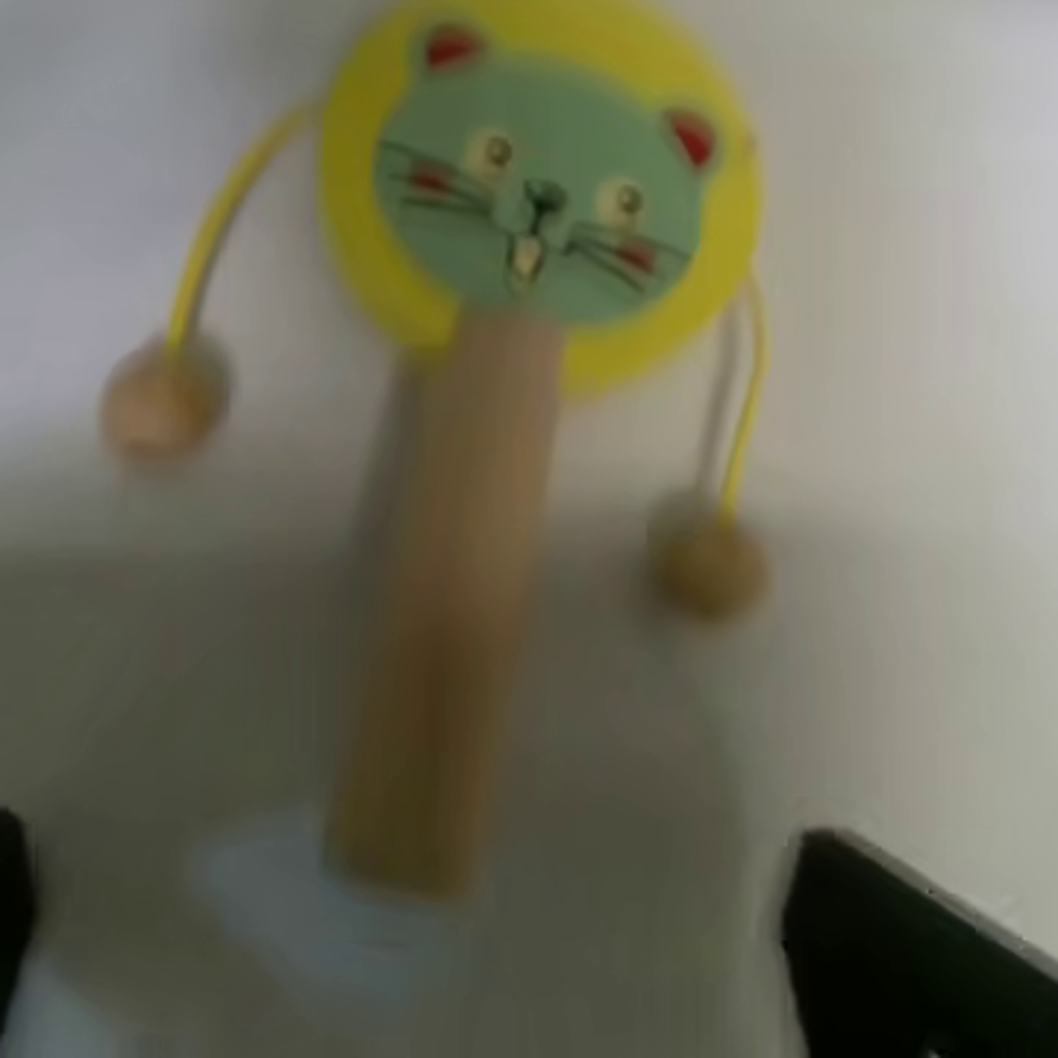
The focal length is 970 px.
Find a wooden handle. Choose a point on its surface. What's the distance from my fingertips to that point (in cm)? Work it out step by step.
Where the fingertips would meet: pixel (409, 834), depth ≈ 9.9 cm
Wooden handle: pixel (407, 818), depth ≈ 9.7 cm
Forward = object depth - fingertip depth = 9.7 - 9.9 = -0.2 cm
Right of the fingertips ≈ 0.0 cm
Down from the fingertips ≈ -0.2 cm
Straight-line distance = √(forward² + right² + down²) = √((-0.2)² + 0.0² + (-0.2)²) = 0.3 cm
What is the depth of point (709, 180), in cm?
10.9
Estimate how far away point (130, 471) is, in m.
0.105
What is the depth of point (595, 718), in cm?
11.0
